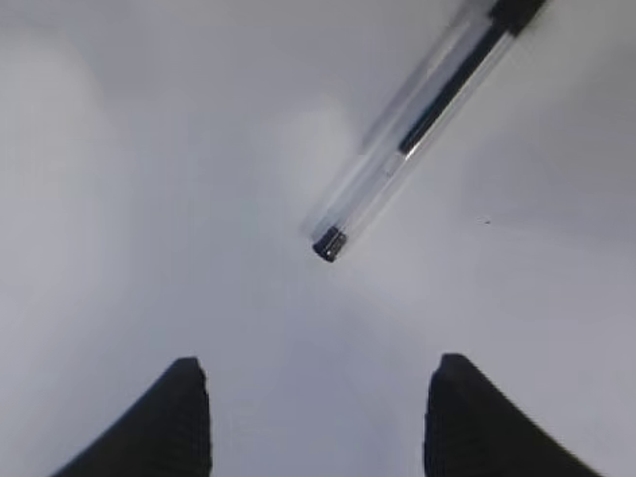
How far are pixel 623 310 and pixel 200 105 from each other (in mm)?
143

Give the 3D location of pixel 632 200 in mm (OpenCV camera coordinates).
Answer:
(93, -11, 196)

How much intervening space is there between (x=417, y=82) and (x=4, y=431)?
17.2 cm

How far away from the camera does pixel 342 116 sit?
18.9 cm

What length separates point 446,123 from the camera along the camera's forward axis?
0.622 ft

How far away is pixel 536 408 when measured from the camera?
217 millimetres

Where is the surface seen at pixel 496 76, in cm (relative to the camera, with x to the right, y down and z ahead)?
(5.0, -4.6, 18.6)

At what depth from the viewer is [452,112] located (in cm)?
18.9

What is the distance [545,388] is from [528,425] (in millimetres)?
132

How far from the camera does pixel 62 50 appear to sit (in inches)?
7.22

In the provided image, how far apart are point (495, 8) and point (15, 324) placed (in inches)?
6.66

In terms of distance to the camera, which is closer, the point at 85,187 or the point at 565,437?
the point at 85,187

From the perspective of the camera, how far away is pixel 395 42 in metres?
0.18

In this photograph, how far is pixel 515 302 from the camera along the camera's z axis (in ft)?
0.68

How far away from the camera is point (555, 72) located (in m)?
0.19

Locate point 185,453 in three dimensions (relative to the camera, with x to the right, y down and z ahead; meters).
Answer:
(-0.019, 0.032, 0.098)

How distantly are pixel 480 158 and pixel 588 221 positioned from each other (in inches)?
1.52

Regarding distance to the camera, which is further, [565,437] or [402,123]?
[565,437]

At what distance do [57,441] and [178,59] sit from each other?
0.428ft

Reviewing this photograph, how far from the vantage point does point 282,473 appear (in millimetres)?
224
